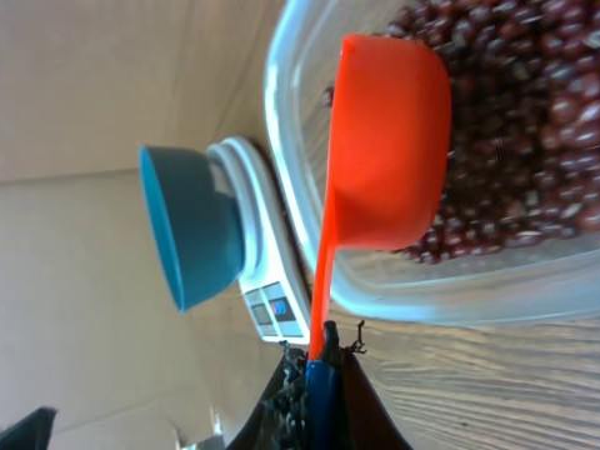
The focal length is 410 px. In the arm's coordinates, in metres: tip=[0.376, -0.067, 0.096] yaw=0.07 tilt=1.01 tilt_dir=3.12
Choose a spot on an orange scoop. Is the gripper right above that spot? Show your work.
Orange scoop: pixel (391, 101)
Where the gripper would land: (461, 316)
Error right in the picture: about -0.015 m
Error up in the picture: about 0.059 m
Picture right, in the arm's axes = (cos(yaw), sin(yaw)) = (cos(0.07), sin(0.07)) = (0.998, 0.070)
Picture up, in the arm's axes = (-sin(yaw), cos(yaw)) = (-0.070, 0.998)
Move = error right * picture right + error up * picture up = -0.015 * (0.998, 0.070) + 0.059 * (-0.070, 0.998) = (-0.019, 0.058) m
Goal = tip + move = (0.376, -0.067) + (-0.019, 0.058) = (0.357, -0.009) m
Length of the move = sqrt((-0.019)^2 + 0.058^2) = 0.061 m
Lined up (within 0.02 m)? 0.061 >= 0.02, so no
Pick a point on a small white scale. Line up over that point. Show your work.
Small white scale: pixel (269, 280)
Where the gripper would land: (461, 316)
Error right in the picture: about -0.263 m
Error up in the picture: about -0.122 m, ignoring height (the point only appears above the landing spot because of the viewpoint)
Picture right, in the arm's axes = (cos(yaw), sin(yaw)) = (cos(0.07), sin(0.07)) = (0.998, 0.070)
Picture up, in the arm's axes = (-sin(yaw), cos(yaw)) = (-0.070, 0.998)
Move = error right * picture right + error up * picture up = -0.263 * (0.998, 0.070) + (-0.122) * (-0.070, 0.998) = (-0.254, -0.140) m
Goal = tip + move = (0.376, -0.067) + (-0.254, -0.140) = (0.122, -0.207) m
Length of the move = sqrt((-0.254)^2 + (-0.140)^2) = 0.290 m
Lined up before moving (within 0.02 m)? 0.290 >= 0.02, so no
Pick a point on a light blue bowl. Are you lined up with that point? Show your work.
Light blue bowl: pixel (194, 218)
Where the gripper would land: (461, 316)
Error right in the picture: about -0.264 m
Error up in the picture: about -0.047 m, ignoring height (the point only appears above the landing spot because of the viewpoint)
Picture right, in the arm's axes = (cos(yaw), sin(yaw)) = (cos(0.07), sin(0.07)) = (0.998, 0.070)
Picture up, in the arm's axes = (-sin(yaw), cos(yaw)) = (-0.070, 0.998)
Move = error right * picture right + error up * picture up = -0.264 * (0.998, 0.070) + (-0.047) * (-0.070, 0.998) = (-0.260, -0.065) m
Goal = tip + move = (0.376, -0.067) + (-0.260, -0.065) = (0.116, -0.132) m
Length of the move = sqrt((-0.260)^2 + (-0.065)^2) = 0.268 m
Lined up (within 0.02 m)? 0.268 >= 0.02, so no
